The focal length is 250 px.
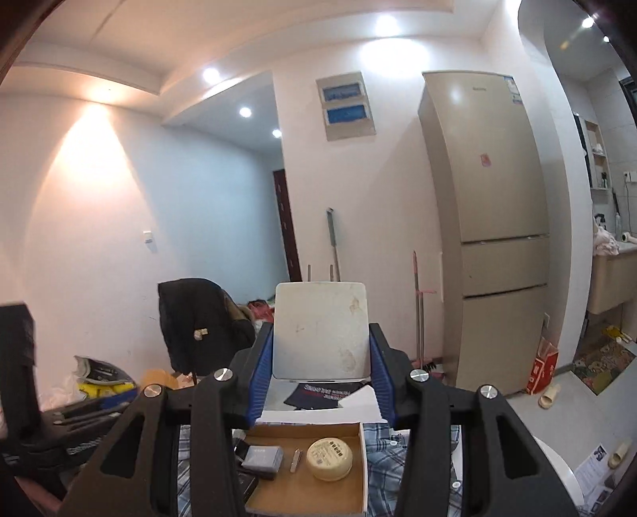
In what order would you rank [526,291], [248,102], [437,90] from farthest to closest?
[248,102], [526,291], [437,90]

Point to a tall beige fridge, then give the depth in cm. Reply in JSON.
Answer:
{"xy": [490, 223], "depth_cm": 87.4}

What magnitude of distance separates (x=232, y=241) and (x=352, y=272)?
2.00 m

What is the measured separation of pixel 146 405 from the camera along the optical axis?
52mm

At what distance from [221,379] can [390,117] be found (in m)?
1.68

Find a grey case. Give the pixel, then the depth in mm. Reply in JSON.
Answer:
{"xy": [263, 457], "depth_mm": 306}

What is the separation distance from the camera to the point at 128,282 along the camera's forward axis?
150.4 centimetres

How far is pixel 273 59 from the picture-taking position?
139.4 centimetres

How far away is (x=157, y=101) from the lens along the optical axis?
1471 millimetres

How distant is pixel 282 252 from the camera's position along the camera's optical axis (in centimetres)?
457.1

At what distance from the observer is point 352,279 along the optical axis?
1.60 m

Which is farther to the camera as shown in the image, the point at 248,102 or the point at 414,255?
the point at 248,102

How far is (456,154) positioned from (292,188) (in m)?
1.08

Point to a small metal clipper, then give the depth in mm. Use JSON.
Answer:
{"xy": [296, 460], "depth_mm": 327}

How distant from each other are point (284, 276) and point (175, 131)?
10.318ft

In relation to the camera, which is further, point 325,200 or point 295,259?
point 295,259

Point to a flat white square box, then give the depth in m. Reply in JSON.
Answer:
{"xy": [321, 330], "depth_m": 0.106}

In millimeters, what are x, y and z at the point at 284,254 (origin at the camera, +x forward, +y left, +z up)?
(4650, 625, 220)

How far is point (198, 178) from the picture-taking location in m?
2.44

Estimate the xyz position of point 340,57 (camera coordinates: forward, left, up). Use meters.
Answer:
(1.293, -0.170, 1.513)

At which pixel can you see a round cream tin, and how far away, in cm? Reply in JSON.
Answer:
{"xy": [329, 458], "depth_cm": 28.7}

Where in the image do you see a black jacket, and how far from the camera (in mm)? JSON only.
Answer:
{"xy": [191, 322], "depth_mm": 1389}

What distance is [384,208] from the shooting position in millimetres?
1467
